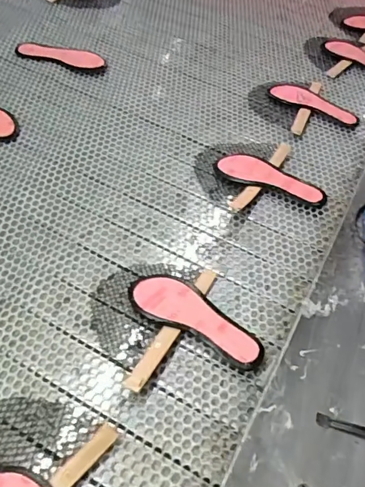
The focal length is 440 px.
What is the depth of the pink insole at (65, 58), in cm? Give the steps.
Edges: (15, 50), (105, 63)
Real size ≈ 22.9 cm
Size in the image = √((105 − 15)² + (63 − 50)²) = 91 px
Distance = focal length × real size / size in the image = 440 × 22.9 / 91 = 110.7 cm
